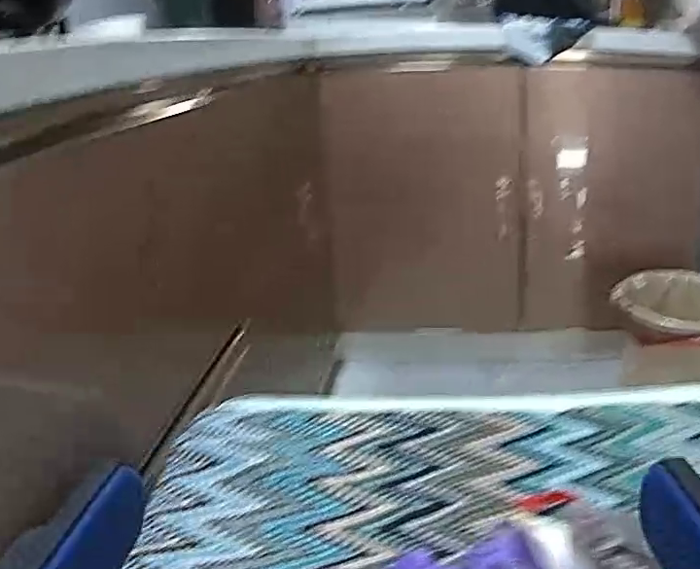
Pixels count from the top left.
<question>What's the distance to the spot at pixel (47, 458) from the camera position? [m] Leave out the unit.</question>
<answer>0.391</answer>
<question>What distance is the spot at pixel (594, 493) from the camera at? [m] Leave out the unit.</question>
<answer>0.387</answer>
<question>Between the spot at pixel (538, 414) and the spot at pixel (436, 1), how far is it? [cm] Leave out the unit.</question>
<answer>149.2</answer>
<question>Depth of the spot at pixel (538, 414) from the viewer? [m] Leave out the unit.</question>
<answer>0.473</answer>
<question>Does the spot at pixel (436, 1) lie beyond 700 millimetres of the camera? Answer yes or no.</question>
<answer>yes</answer>
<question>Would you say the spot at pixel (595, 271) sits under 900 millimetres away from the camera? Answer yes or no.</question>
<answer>no</answer>
